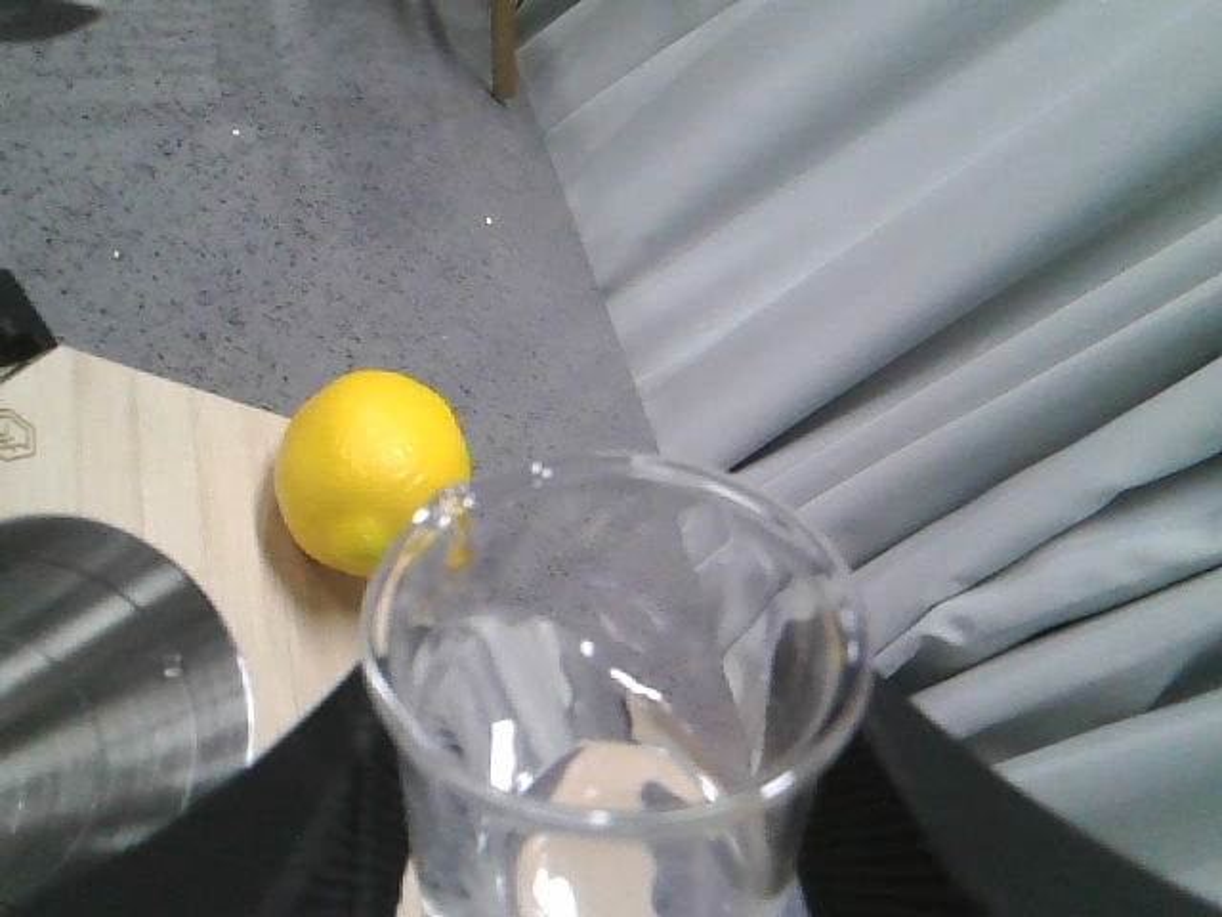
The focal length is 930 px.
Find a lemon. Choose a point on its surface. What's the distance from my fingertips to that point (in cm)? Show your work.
Where the fingertips would meet: at (622, 691), depth ≈ 11.7 cm
Lemon: at (375, 444), depth ≈ 30.6 cm
Forward = object depth − fingertip depth = 30.6 − 11.7 = 18.9 cm
Right of the fingertips ≈ -8.0 cm
Down from the fingertips ≈ -3.0 cm
Total distance = √(forward² + right² + down²) = √(18.9² + (-8.0)² + (-3.0)²) = 20.7 cm
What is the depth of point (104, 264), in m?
0.354
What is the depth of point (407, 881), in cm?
10.3
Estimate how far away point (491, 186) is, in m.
0.692
